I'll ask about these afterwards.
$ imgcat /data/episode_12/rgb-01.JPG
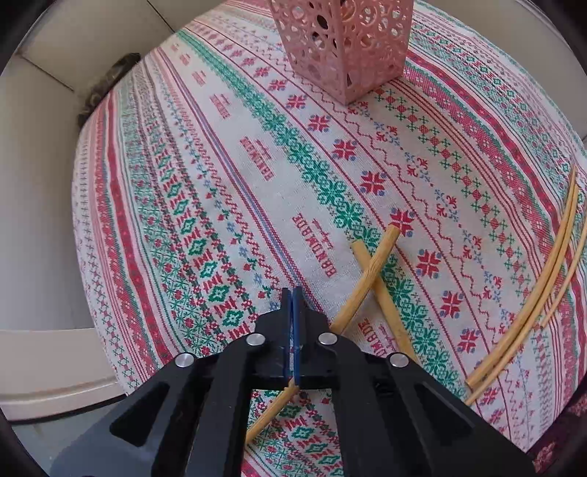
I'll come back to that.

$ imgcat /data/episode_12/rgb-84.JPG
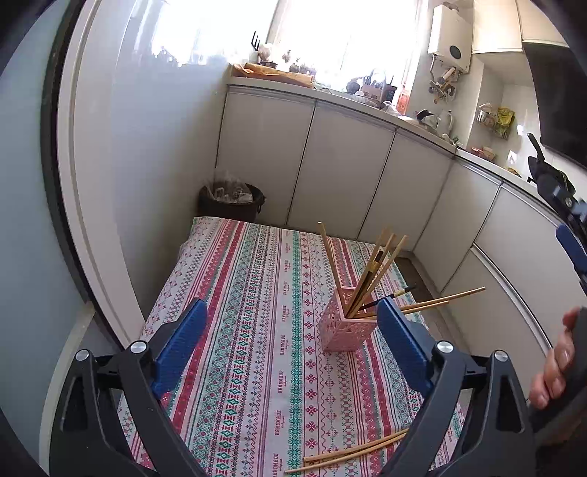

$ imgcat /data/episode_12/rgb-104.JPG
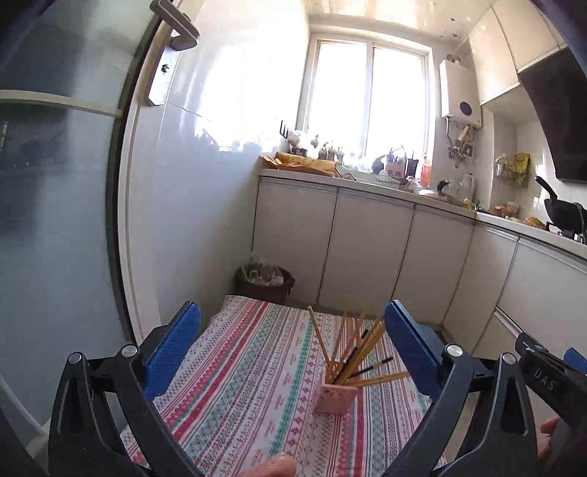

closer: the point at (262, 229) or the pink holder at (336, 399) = pink holder at (336, 399)
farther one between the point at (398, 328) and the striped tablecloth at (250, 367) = striped tablecloth at (250, 367)
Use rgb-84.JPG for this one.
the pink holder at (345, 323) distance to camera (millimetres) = 319
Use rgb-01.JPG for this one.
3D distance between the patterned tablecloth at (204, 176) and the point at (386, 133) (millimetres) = 124
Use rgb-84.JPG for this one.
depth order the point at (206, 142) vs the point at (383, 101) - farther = point at (383, 101)
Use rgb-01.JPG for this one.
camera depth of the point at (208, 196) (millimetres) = 141
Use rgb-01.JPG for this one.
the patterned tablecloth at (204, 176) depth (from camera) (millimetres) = 144
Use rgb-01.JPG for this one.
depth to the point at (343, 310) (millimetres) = 104
